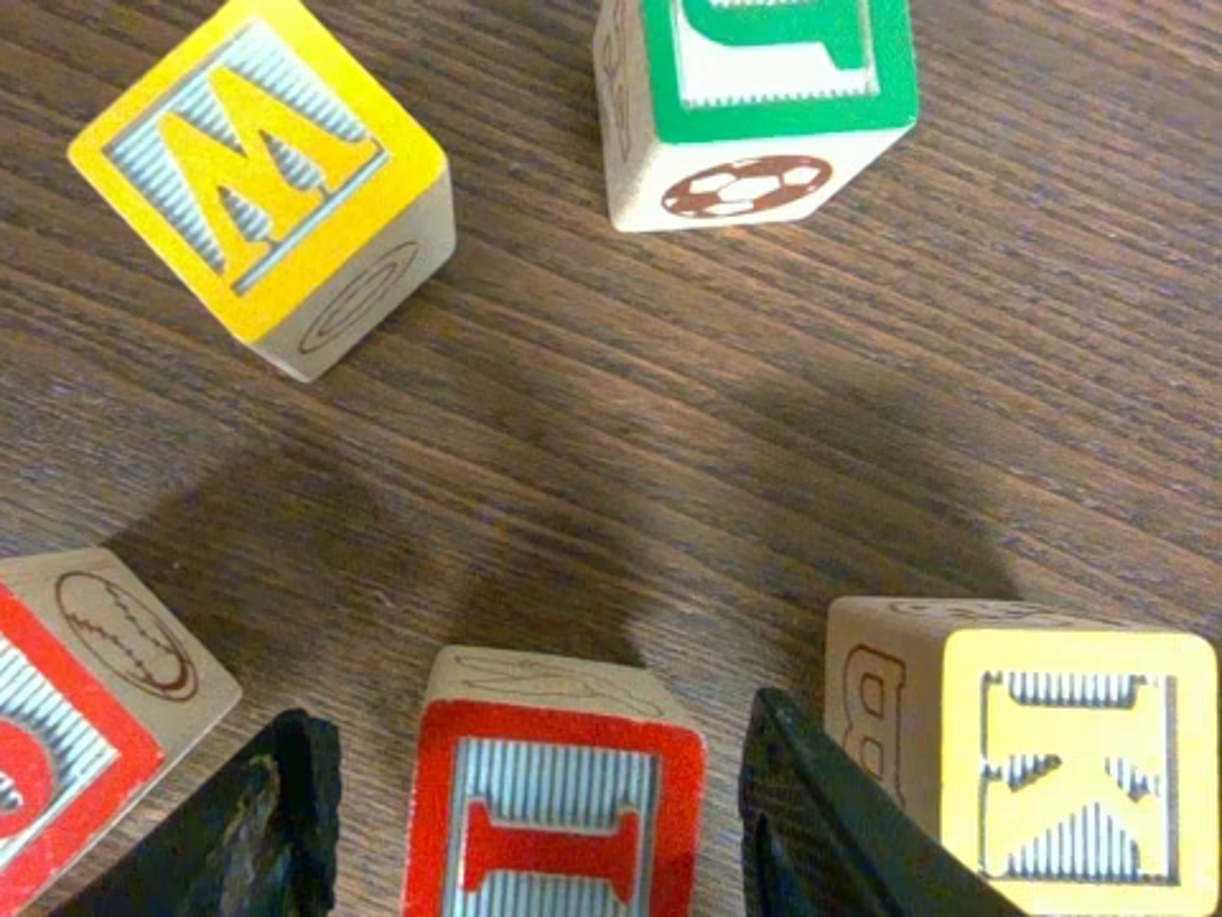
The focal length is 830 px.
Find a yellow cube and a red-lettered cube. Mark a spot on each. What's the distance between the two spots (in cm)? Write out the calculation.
Yellow cube: pixel (258, 156), depth ≈ 9.0 cm
Red-lettered cube: pixel (563, 752), depth ≈ 8.6 cm
Offset in the image plane ≈ 7.1 cm
Depth offset = 9.0 - 8.6 = 0.4 cm
Distance = √(offset in the image plane² + depth offset²) = √(7.1² + 0.4²) = 7.1 cm
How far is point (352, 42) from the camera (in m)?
0.122
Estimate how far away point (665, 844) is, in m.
0.086
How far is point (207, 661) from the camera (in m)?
0.112
